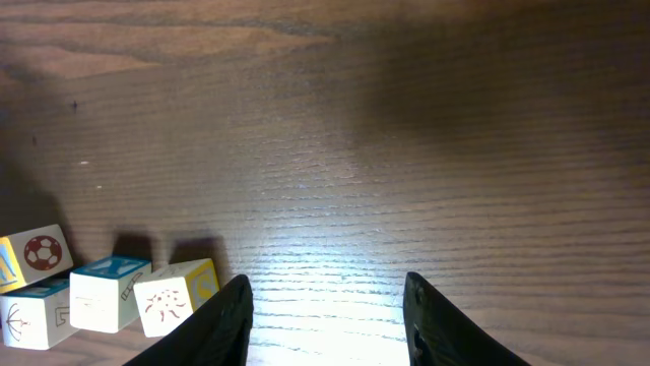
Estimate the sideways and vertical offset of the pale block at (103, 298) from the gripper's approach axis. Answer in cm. Move 12cm left and 6cm down.
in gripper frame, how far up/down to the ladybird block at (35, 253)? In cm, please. Move the gripper 5cm down.
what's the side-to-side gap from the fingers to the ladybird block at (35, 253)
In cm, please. Roughly 17cm left.
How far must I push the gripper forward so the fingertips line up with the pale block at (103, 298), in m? Roughly 0.06m ahead of the tips.
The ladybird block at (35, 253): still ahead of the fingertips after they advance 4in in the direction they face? No
